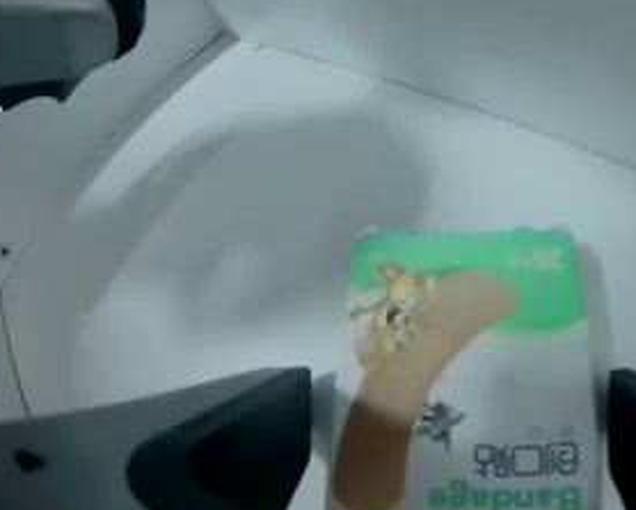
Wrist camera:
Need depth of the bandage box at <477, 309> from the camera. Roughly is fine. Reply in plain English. Measured from the camera, the bandage box at <477, 309> is 0.09 m away.
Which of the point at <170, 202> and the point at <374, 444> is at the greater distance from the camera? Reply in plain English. Checking the point at <170, 202> against the point at <374, 444>, the farther from the camera turns out to be the point at <170, 202>.
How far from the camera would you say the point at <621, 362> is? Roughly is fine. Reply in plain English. The point at <621, 362> sits 0.08 m from the camera.
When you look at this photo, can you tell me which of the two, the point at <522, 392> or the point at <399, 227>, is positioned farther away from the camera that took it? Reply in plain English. Comparing the point at <399, 227> and the point at <522, 392>, the more distant object is the point at <399, 227>.
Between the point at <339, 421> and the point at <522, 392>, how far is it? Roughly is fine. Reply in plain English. From the point at <522, 392> to the point at <339, 421> it is 0.05 m.
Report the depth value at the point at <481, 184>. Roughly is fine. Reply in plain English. From where the picture was taken, the point at <481, 184> is about 0.12 m away.
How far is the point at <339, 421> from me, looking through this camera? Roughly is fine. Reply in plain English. The z-distance from the camera to the point at <339, 421> is 0.10 m.
